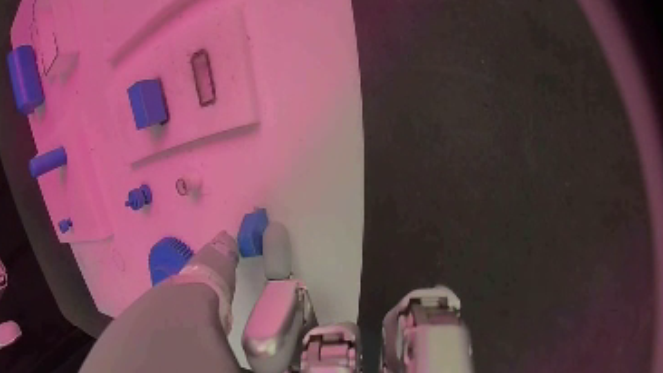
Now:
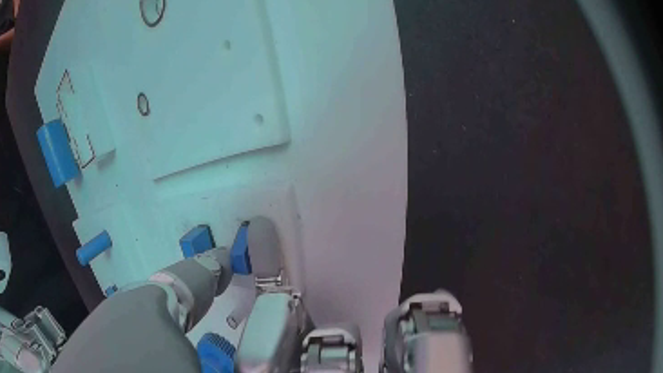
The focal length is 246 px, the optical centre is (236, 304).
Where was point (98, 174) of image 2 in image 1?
[61, 90]
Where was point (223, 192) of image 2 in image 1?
[177, 42]
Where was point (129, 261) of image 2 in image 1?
[83, 179]
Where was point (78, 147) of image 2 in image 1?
[44, 56]
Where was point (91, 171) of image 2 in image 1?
[54, 89]
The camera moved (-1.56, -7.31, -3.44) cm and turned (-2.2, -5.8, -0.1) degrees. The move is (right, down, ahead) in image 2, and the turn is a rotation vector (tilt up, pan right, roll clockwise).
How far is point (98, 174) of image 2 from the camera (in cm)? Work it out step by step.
Match in image 1: (61, 90)
Lens distortion: too large to triangulate
Depth ≈ 21.7 cm
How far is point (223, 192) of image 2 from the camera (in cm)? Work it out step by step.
Match in image 1: (177, 42)
Lens distortion: too large to triangulate
Depth ≈ 14.2 cm
